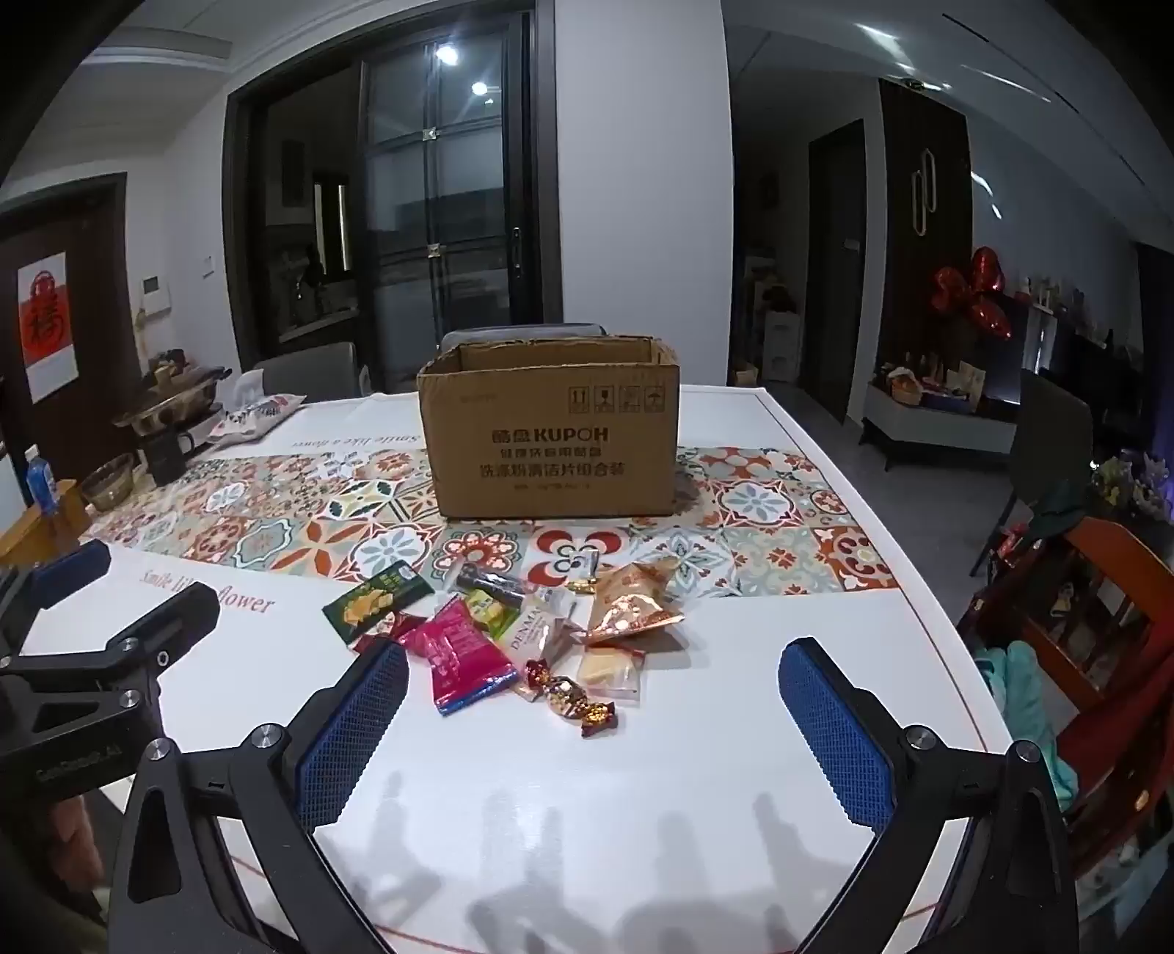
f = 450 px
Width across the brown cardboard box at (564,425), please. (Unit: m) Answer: Approx. 0.227 m
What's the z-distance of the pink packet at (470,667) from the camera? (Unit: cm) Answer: Approx. 26.9 cm
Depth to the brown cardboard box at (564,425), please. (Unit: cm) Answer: Approx. 39.0 cm
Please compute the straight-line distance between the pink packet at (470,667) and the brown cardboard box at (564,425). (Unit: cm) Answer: Approx. 21.7 cm
